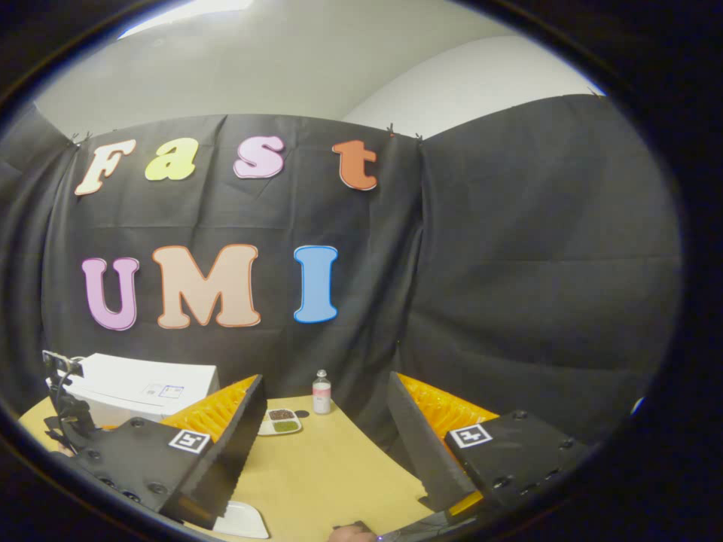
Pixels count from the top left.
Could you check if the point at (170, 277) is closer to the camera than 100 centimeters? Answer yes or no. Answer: Yes
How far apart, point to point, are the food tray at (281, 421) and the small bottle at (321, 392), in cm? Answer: Best guess: 18 centimeters.
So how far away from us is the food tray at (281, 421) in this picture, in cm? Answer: The depth is 59 centimeters.
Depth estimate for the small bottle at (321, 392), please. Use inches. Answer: About 27 inches.
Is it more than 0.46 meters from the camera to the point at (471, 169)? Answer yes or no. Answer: Yes
